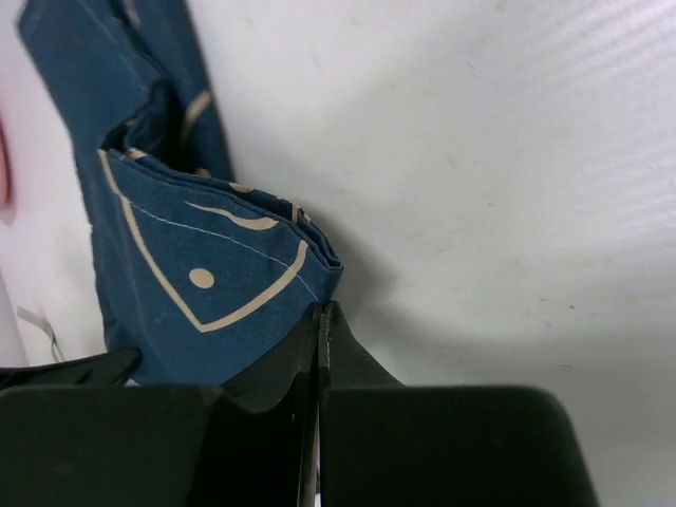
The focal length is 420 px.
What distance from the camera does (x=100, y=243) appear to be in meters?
0.328

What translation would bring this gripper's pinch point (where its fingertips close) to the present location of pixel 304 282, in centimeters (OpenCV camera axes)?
(-0.8, -0.9, 1.3)

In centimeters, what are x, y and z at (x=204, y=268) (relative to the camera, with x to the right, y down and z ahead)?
(-6.2, 0.6, 19.0)

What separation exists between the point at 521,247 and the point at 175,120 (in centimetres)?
18.2

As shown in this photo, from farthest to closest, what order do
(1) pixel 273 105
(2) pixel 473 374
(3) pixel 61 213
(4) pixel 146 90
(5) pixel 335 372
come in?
(3) pixel 61 213, (4) pixel 146 90, (1) pixel 273 105, (2) pixel 473 374, (5) pixel 335 372

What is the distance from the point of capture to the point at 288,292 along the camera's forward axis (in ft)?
0.553

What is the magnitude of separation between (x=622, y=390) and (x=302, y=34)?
16.8cm

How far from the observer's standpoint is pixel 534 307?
0.131m

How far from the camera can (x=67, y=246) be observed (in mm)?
426

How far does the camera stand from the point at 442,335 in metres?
0.155

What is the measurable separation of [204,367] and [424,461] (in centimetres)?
20.8

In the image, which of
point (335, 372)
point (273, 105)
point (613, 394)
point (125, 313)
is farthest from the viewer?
point (125, 313)

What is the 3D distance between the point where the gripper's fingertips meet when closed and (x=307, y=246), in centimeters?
2.5

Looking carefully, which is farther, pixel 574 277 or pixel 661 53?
pixel 574 277

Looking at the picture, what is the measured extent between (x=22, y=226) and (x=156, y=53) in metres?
0.446

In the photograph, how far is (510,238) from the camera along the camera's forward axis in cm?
13.1

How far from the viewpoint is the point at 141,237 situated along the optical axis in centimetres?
19.9

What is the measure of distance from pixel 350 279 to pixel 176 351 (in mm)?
114

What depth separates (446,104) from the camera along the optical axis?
13.5cm

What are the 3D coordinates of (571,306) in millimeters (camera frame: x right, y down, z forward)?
(69, 15, 124)

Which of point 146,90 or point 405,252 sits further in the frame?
point 146,90

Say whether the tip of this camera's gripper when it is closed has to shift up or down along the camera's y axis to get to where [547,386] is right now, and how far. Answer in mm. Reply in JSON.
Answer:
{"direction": "down", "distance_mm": 22}

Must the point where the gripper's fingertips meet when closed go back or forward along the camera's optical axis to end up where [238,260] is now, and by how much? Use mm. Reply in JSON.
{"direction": "forward", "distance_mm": 29}

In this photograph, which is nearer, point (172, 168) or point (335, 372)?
point (335, 372)

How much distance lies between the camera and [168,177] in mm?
175

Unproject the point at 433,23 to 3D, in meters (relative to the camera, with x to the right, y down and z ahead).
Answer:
(0.030, -0.074, 0.132)

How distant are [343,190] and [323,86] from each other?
42mm
